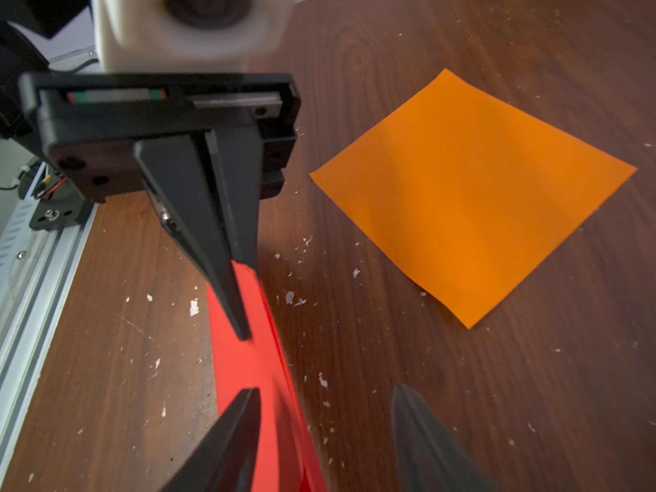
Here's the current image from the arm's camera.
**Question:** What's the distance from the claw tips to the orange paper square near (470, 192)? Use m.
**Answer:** Approx. 0.221 metres.

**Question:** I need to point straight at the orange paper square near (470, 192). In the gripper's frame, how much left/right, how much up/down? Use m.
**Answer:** 0.134 metres to the right, then 0.021 metres up.

